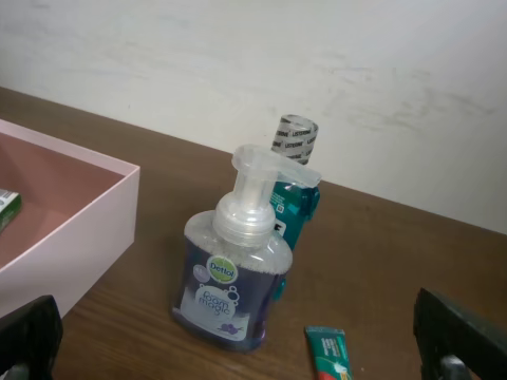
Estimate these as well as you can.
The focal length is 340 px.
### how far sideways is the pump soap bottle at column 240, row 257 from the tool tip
1.0 cm to the right or so.

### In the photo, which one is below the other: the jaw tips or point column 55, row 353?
Point column 55, row 353 appears below the jaw tips in the photo.

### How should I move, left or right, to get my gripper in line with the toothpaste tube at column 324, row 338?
Right, judging by the image.

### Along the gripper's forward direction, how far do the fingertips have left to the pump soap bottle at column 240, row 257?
The pump soap bottle at column 240, row 257: 12.4 cm.

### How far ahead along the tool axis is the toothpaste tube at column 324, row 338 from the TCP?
Estimated 14.6 cm.

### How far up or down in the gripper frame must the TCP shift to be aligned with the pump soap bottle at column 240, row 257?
Shift 7.0 cm down.

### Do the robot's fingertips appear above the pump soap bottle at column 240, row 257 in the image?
No.

